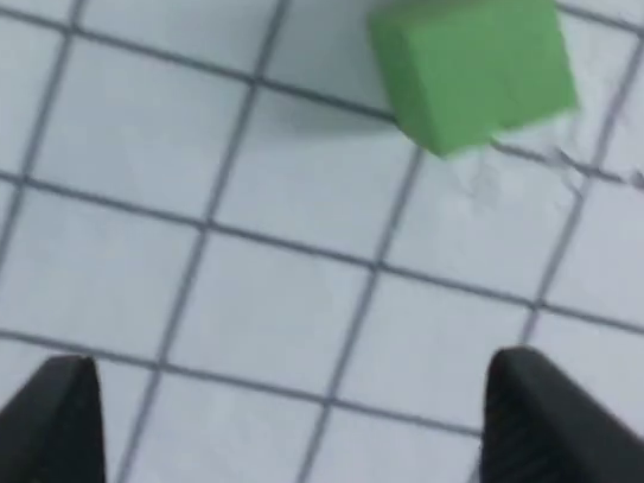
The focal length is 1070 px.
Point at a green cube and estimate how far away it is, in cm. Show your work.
Location: (470, 48)
Opposite edges: (386, 89), (561, 33)
Apparent span = sqrt((561 - 386)^2 + (89 - 33)^2) = 184 px
Physical span ≈ 4.4 cm
Depth = focal length * physical span / apparent span = 1070 * 4.4 / 184 = 25.6 cm
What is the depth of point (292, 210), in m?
0.28
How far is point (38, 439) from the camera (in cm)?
9.5
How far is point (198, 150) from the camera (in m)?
0.28
